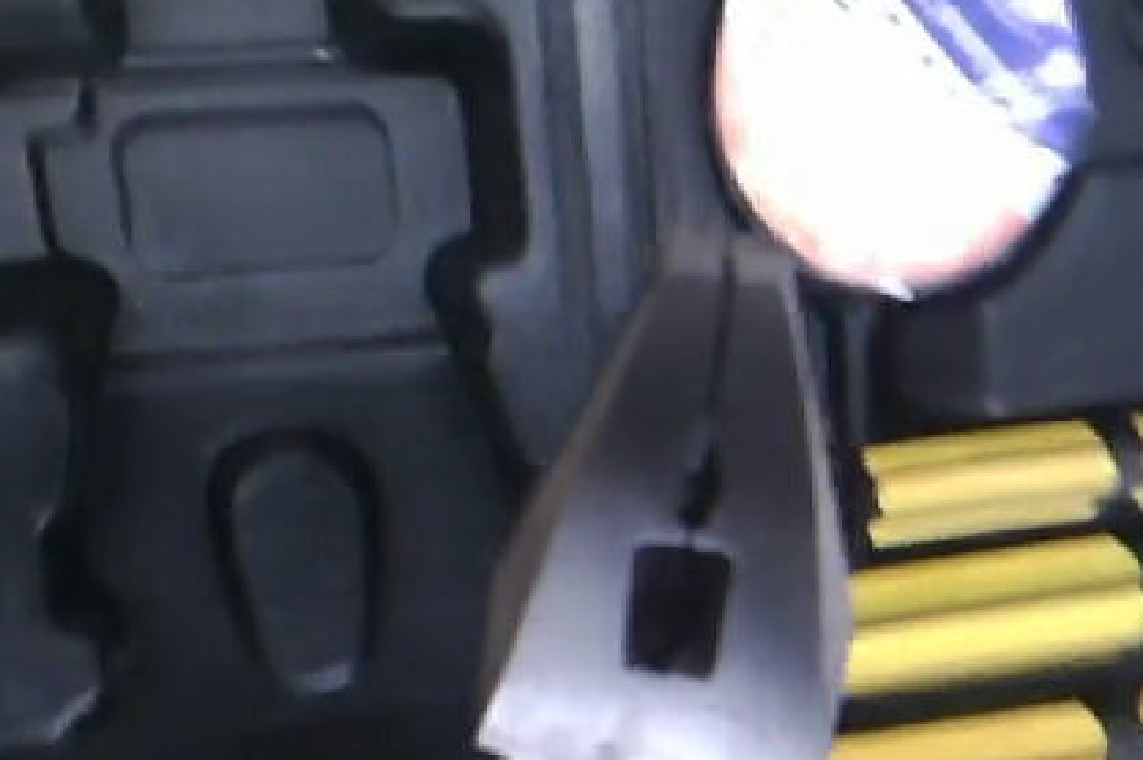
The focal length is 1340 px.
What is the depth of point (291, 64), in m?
0.18
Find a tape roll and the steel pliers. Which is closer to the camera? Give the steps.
Tape roll: pixel (898, 102), depth ≈ 18.3 cm
Steel pliers: pixel (663, 673), depth ≈ 9.7 cm
Comparison: 9.7 < 18.3
Closer: steel pliers
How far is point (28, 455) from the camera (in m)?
0.17
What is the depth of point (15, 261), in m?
0.18
